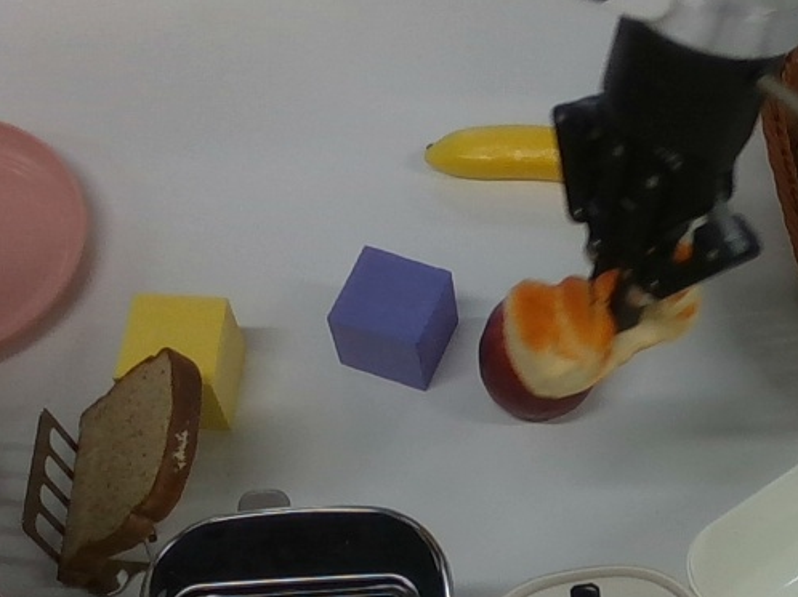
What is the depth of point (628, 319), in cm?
73.8
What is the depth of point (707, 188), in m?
0.657
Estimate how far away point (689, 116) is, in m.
0.627
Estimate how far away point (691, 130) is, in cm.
63.2
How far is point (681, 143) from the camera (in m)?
0.637
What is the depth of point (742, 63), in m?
0.619
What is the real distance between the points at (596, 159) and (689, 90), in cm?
11.1
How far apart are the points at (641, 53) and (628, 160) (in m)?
0.071
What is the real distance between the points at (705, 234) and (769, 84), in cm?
7.7
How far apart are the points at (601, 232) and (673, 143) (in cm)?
9.2
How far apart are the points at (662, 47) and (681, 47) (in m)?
0.009
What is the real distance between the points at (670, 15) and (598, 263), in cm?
16.5
